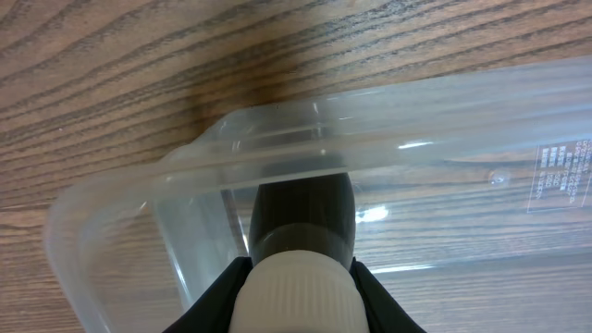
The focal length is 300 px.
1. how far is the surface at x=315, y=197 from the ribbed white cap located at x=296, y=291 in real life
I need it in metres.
0.040 m
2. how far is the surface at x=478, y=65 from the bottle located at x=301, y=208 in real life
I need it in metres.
0.115 m
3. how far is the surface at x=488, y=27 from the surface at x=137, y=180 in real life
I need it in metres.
0.193 m
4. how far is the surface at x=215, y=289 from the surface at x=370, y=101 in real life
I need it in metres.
0.114 m
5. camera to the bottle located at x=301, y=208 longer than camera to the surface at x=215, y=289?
yes
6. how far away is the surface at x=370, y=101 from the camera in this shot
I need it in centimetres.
14.9 cm
